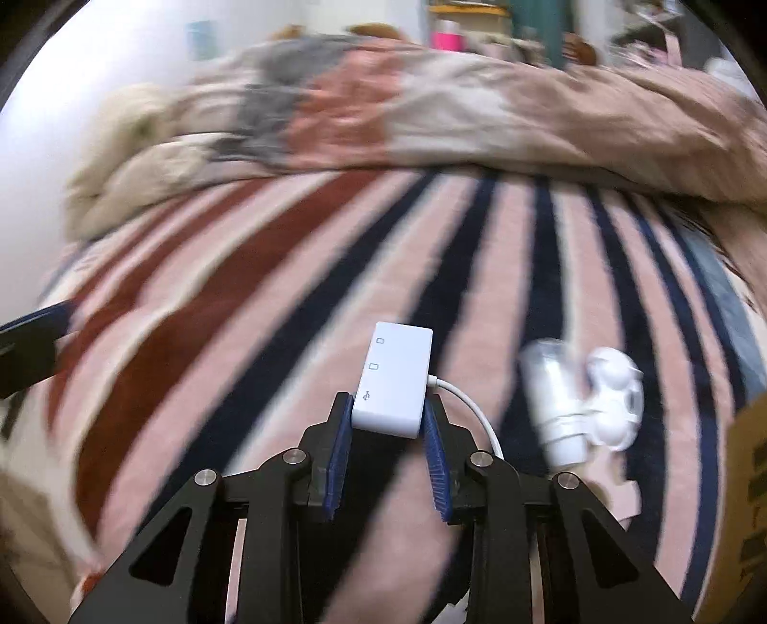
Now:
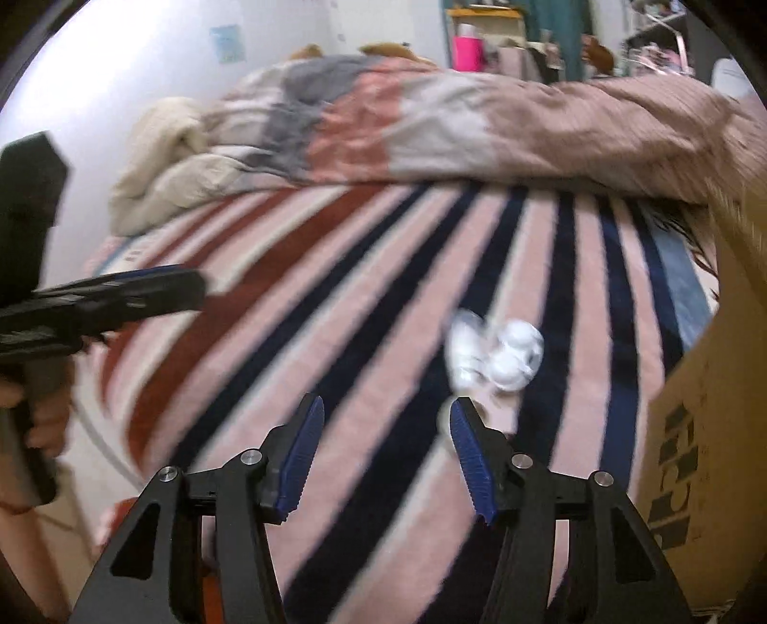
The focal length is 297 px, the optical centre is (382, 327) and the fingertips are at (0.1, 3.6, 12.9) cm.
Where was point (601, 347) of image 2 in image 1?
[683, 372]
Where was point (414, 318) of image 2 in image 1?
[469, 348]
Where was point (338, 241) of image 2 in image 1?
[335, 235]
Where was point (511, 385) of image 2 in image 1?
[621, 442]
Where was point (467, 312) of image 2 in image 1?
[540, 338]
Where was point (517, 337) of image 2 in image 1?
[614, 373]
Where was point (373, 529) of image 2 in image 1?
out of view
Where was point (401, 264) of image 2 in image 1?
[430, 265]
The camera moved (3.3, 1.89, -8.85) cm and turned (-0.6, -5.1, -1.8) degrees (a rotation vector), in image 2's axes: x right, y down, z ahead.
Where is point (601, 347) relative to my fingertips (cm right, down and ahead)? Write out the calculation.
In image 1: (683, 372)
Lens distortion: too large to triangulate
Depth ≈ 18.5 cm
Right of the camera ≈ 17.2 cm
Down from the camera ≈ 1.5 cm
From the fingertips = (right, down, depth) − fingertips = (17.2, 1.5, 18.5) − (0.1, 3.6, 12.9) = (17.1, -2.1, 5.6) cm
Would closing now pinch that exact spot? no
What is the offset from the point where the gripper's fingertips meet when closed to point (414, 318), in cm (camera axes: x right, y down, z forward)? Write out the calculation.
In image 1: (469, 348)
Lens distortion: small
Corrected for the turn = (469, 348) rotated by (0.6, 5.1, 1.8) degrees = (498, 349)
Shift in x = 498 − 414 = 84 px
Pixels from centre = 498 − 382 = 116 px
Depth = (focal length × move right − pixels from centre × move ahead) ÷ shift = (297 × 3.3 − 116 × (-8.85)) ÷ 84 = (980.1 − (-1026.6)) ÷ 84 = 2006.7 ÷ 84 = 23.9 cm
Right of the camera = (x − centre x) × depth ÷ focal length = (414 − 382) × 23.9 ÷ 297 = 2.6 cm
Down from the camera = (y − centre y) × depth ÷ focal length = (318 − 327) × 23.9 ÷ 297 = -0.7 cm
From the fingertips = (right, down, depth) − fingertips = (2.6, -0.7, 23.9) − (0.1, 3.6, 12.9) = (2.5, -4.3, 11.0) cm
Would closing now pinch that exact spot? no
